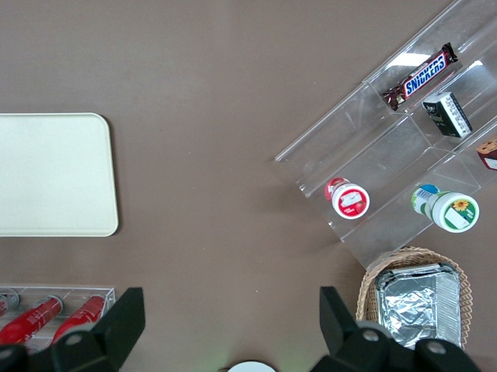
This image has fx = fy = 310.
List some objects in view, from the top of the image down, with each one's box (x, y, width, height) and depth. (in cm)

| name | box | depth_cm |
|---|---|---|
| clear plastic organizer | [276, 0, 221, 267] | 59.1 |
| red white container | [325, 177, 45, 42] | 42.8 |
| wicker basket | [356, 246, 116, 102] | 61.0 |

